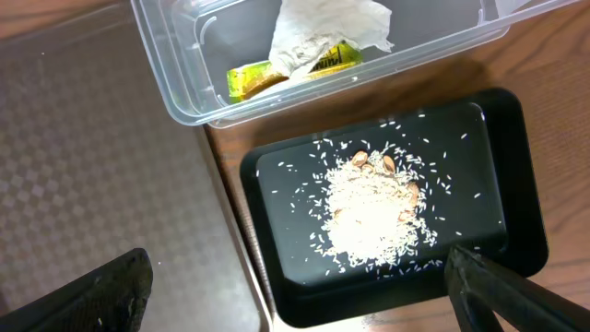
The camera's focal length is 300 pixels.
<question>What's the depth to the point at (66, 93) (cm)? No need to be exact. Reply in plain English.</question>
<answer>The range from the camera to the point at (66, 93) is 32 centimetres.</answer>
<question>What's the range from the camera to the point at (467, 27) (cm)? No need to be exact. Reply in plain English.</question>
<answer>The estimated depth of the point at (467, 27) from the camera is 30 centimetres.</answer>
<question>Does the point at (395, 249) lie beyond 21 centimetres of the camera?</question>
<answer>Yes</answer>
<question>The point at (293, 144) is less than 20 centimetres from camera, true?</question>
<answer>No</answer>
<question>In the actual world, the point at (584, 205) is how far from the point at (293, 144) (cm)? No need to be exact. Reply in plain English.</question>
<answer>Taking depth into account, the point at (584, 205) and the point at (293, 144) are 32 centimetres apart.</answer>
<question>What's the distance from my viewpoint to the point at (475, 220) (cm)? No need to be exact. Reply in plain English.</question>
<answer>The camera's distance to the point at (475, 220) comes out to 33 centimetres.</answer>
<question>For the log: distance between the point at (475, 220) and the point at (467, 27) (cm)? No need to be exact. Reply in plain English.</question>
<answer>distance from the point at (475, 220) to the point at (467, 27) is roughly 20 centimetres</answer>
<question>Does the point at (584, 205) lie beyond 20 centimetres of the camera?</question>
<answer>Yes</answer>
